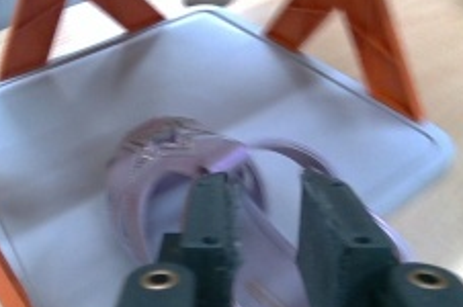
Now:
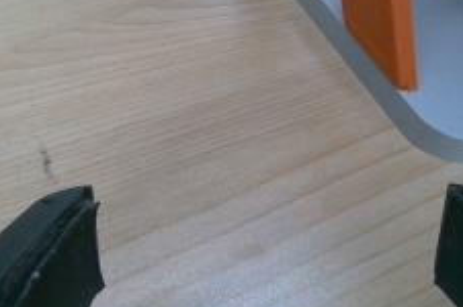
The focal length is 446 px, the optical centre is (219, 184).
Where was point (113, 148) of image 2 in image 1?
out of view
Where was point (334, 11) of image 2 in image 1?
hidden
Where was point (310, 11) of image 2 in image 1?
hidden
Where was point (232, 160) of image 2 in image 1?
out of view
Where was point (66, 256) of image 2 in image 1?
on the gripper
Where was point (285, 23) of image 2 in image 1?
out of view
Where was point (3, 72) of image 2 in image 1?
out of view
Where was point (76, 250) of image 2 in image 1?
on the gripper
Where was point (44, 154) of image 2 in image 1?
out of view
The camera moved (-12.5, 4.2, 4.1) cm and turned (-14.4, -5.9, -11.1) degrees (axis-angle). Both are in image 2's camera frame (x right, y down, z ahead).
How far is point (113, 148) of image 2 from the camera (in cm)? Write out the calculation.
Same point in image 1: out of view, so can't triangulate
Depth by eye ≈ 16.1 cm
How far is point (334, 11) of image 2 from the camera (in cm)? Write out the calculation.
Same point in image 1: hidden, so can't triangulate
Depth by eye ≈ 17.8 cm
